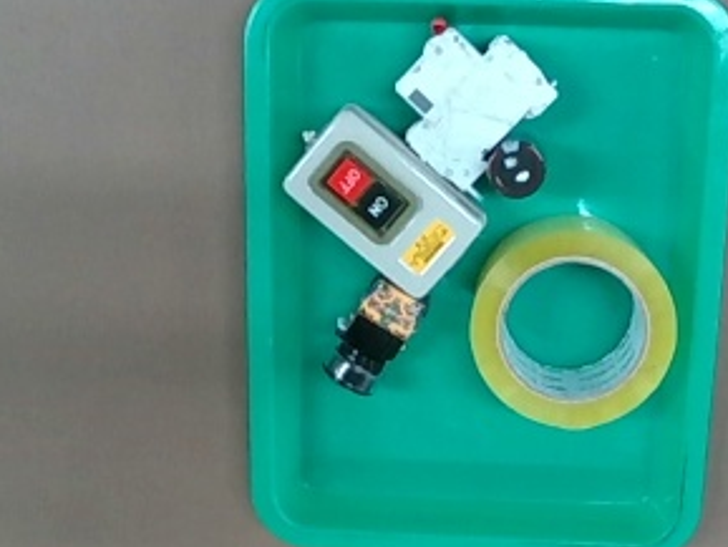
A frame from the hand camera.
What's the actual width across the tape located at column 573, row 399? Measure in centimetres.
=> 10.9
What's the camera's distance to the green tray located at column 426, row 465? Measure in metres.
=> 0.596
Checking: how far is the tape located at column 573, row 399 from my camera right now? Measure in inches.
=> 21.1
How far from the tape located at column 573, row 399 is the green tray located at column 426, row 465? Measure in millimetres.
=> 112
